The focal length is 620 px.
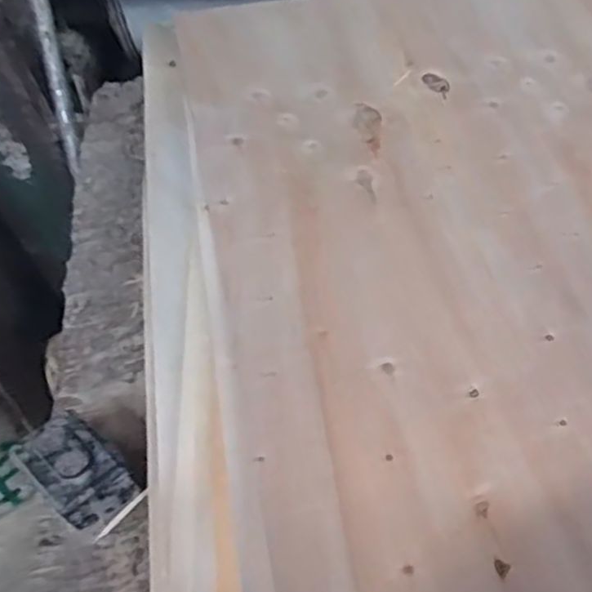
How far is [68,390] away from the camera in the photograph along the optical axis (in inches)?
32.10

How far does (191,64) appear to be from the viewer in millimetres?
1148

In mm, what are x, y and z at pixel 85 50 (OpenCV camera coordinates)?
(-451, -544, 1600)

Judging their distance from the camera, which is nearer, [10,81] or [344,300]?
[344,300]

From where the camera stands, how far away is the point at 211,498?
628 millimetres

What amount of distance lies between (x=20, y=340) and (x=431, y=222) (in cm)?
101.4

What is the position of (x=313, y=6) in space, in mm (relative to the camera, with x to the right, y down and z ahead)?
(46, -530, 1228)

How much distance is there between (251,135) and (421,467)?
60.8 cm

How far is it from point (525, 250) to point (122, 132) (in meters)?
0.76

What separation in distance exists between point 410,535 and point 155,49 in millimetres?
1009

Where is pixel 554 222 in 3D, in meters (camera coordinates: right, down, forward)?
(0.360, -0.102, 0.823)

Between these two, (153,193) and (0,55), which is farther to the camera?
(0,55)

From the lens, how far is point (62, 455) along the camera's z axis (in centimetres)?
67.4

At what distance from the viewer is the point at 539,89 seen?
1043 millimetres

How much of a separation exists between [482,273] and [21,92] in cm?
87.8

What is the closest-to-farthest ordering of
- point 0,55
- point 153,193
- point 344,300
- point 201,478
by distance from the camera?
1. point 201,478
2. point 344,300
3. point 153,193
4. point 0,55

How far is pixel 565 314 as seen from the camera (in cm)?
68.6

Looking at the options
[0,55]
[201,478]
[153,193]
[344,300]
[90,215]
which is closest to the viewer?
[201,478]

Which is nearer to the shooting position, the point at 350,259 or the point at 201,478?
the point at 201,478

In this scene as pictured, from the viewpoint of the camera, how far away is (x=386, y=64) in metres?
1.11

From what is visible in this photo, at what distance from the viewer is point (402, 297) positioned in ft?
2.48

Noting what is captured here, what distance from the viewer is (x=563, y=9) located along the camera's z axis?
1186 millimetres

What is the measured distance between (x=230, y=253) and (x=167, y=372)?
18.3 cm
